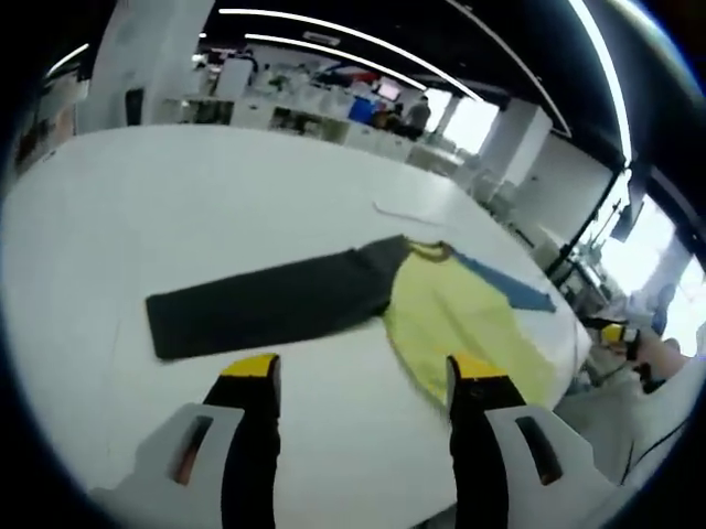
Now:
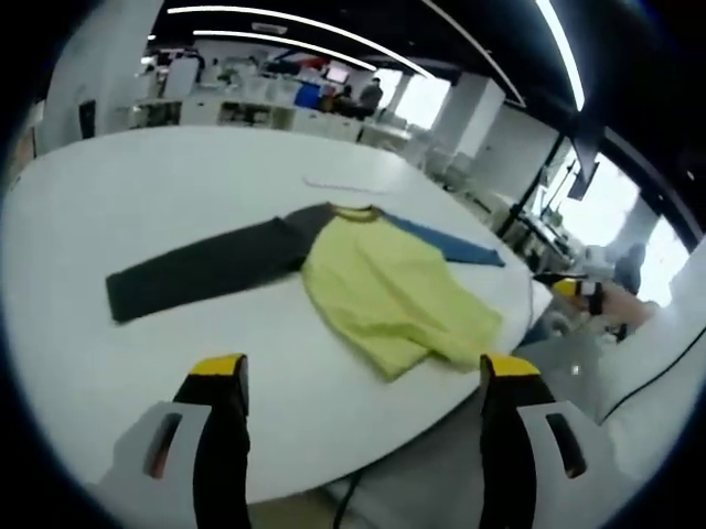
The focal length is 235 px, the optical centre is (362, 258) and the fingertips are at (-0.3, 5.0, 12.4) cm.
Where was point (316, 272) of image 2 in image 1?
[398, 319]
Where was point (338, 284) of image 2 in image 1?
[419, 333]
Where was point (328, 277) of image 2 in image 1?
[410, 324]
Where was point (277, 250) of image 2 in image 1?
[357, 290]
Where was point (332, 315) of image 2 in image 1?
[417, 371]
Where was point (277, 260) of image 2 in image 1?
[359, 303]
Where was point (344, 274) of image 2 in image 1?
[423, 321]
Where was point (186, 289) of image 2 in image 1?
[248, 327]
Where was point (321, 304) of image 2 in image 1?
[406, 359]
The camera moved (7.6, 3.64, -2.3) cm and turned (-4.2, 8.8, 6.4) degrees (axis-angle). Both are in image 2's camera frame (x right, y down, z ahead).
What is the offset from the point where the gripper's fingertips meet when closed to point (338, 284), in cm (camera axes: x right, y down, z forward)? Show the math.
In image 1: (419, 333)
Lens distortion: too large to triangulate
Depth by eye ≈ 33.3 cm
Right of the camera ≈ -3.6 cm
Down from the camera ≈ 3.8 cm
Offset = (right, down, depth) − fingertips = (-3.6, 3.8, 33.3) − (-0.3, 5.0, 12.4) = (-3.3, -1.2, 20.9) cm
Would closing now pinch that exact spot? no
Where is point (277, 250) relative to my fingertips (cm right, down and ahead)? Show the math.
In image 1: (357, 290)
Lens distortion: too large to triangulate
Depth by eye ≈ 34.5 cm
Right of the camera ≈ -13.2 cm
Down from the camera ≈ -1.1 cm
Offset = (right, down, depth) − fingertips = (-13.2, -1.1, 34.5) − (-0.3, 5.0, 12.4) = (-12.9, -6.1, 22.1) cm
Would closing now pinch that exact spot? no
